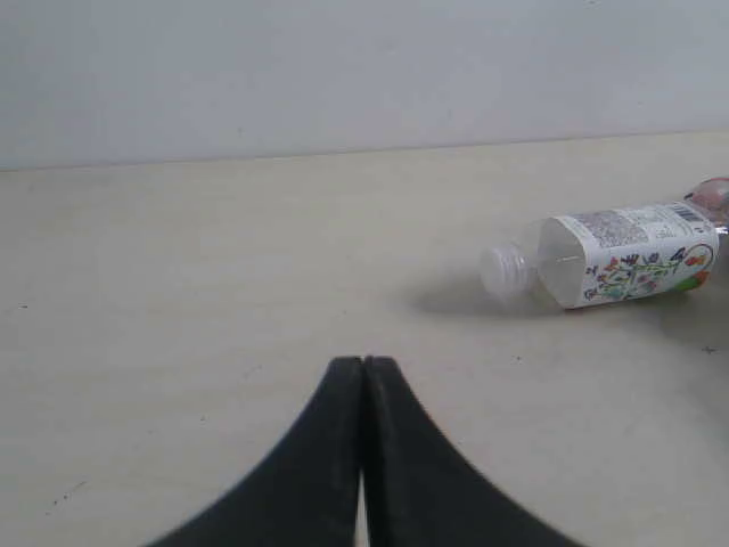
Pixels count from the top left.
**Question:** If I'm looking through this camera, how far away is the floral-orange bottle at pixel x=615, y=253? (Unit: mm)
**Answer:** 375

**Question:** Which object, point x=526, y=401 or point x=424, y=115, has more distance to the camera?
**Answer:** point x=424, y=115

**Question:** Distance, the floral-orange bottle at pixel x=615, y=253 to point x=573, y=482? (Unit: mm)
**Answer:** 155

